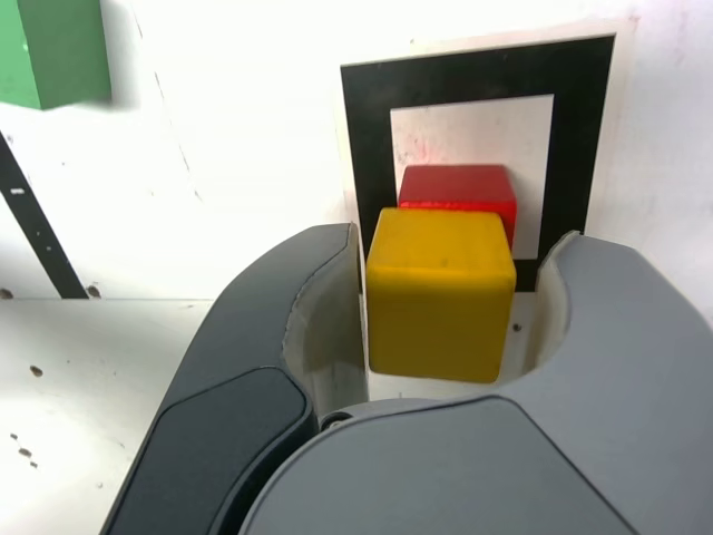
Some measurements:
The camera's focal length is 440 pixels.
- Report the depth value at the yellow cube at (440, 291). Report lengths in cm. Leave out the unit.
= 11.6
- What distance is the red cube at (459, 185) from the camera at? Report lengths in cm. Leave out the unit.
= 16.1
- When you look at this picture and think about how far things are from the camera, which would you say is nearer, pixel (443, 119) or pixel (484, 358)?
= pixel (484, 358)
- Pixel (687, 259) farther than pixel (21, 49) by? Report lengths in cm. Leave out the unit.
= 3.9
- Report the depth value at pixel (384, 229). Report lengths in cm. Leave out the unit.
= 13.8
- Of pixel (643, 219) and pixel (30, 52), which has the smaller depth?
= pixel (30, 52)
